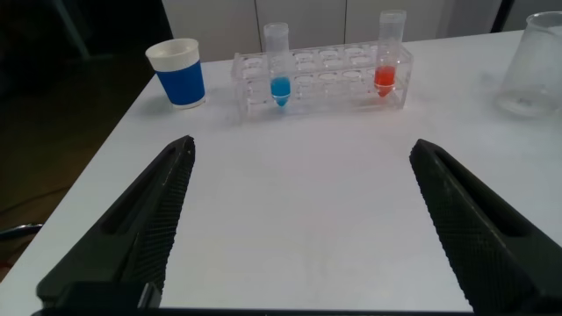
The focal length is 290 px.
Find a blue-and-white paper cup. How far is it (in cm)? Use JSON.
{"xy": [167, 64], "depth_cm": 40.6}
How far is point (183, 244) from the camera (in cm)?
26.7
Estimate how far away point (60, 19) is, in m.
2.777
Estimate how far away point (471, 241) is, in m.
0.077
